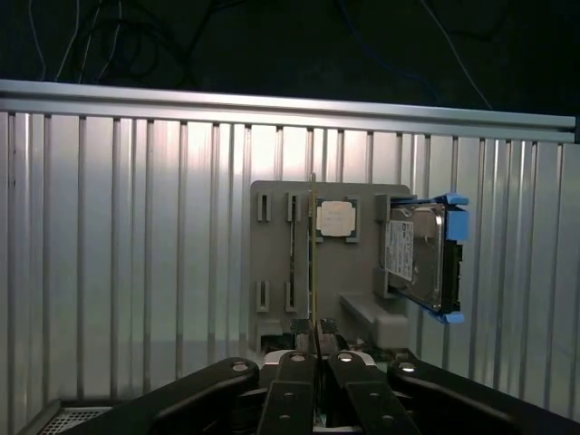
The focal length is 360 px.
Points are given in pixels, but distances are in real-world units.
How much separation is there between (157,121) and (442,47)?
1.325 metres

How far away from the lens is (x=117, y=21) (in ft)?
4.049

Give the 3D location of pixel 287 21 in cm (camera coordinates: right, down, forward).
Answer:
(-0.5, -73.0, 128.9)

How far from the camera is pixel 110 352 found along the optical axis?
1.439 ft

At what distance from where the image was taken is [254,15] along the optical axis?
1272mm

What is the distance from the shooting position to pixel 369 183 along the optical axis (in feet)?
1.526

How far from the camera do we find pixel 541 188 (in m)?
0.503

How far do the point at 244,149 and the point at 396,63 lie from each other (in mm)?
1132

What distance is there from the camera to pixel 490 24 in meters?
1.398

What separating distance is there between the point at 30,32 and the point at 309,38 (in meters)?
0.965

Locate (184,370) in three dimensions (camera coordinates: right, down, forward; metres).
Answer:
(-0.132, 0.187, 0.448)

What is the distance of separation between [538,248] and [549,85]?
1.285 metres

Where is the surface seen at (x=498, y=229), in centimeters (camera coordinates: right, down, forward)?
(29.4, 1.1, 49.6)

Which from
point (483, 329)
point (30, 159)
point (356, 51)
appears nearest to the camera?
point (30, 159)

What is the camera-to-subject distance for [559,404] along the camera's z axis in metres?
0.511

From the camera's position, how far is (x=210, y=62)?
4.121 ft

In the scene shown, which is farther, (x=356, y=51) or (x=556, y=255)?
(x=356, y=51)

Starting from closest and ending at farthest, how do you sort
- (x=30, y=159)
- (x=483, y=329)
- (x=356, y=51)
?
(x=30, y=159) < (x=483, y=329) < (x=356, y=51)

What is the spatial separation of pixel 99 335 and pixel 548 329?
24.09 inches

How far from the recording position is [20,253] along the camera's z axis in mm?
425

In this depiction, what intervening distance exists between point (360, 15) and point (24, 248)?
134.6 cm

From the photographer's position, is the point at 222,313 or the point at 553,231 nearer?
the point at 222,313
